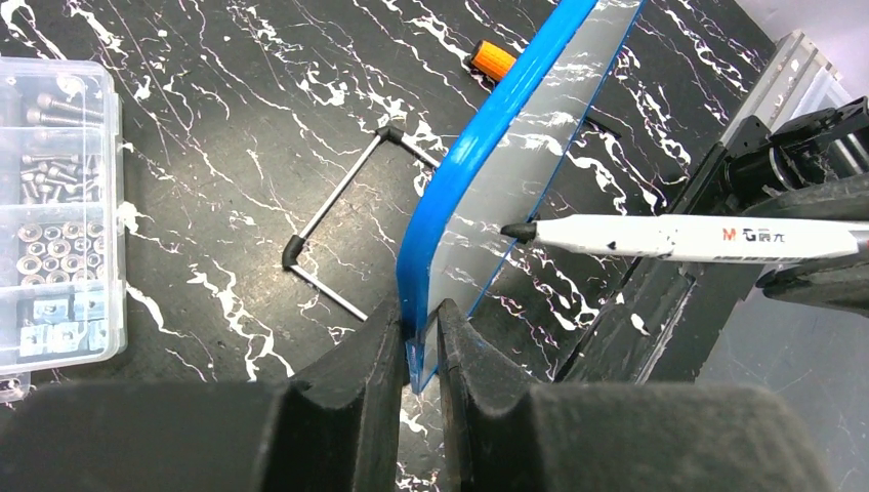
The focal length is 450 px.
Q: The metal bracket on the left side of the tool? Reply YES or NO.
A: YES
Q: The marker on the left side of the tool? Reply YES or NO.
A: NO
Q: How far away from the viewer does the marker sit?
A: It's 9.2 centimetres away.
Q: Compute the distance along the gripper's forward axis from the finger tips to the metal bracket.
A: 25.3 centimetres more.
